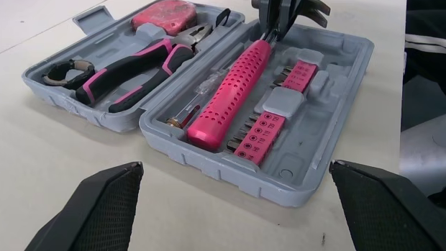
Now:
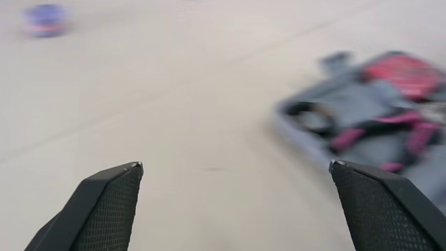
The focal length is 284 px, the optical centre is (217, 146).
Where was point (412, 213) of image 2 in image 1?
on the gripper
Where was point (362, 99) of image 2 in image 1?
[125, 45]
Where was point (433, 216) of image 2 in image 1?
on the gripper
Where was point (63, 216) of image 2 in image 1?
on the gripper
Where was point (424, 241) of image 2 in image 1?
on the gripper
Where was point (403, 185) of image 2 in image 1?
on the gripper
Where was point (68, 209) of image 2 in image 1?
on the gripper
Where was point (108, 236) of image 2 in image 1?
on the gripper
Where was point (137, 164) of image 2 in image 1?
on the gripper
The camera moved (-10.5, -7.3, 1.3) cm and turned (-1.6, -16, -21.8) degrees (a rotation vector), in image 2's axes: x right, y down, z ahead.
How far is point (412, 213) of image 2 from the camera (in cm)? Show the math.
Match in image 1: it moves with the camera, so can't triangulate
Depth ≈ 6.3 cm
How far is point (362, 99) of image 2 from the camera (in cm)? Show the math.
Match in image 1: (125, 45)
Lens distortion: small
Without the rotation = (125, 45) rotated by (1.6, 16, 21.8) degrees = (249, 28)
Parallax in x = 249 - 362 = -113 px
Pixels from centre = 249 - 217 = 32 px
Depth = (focal length × move right - pixels from centre × move ahead) / parallax = (284 × (-10.5) - 32 × 1.3) / (-113) = (-2982 - 41.6) / (-113) = -3023.6 / (-113) = 26.8 cm
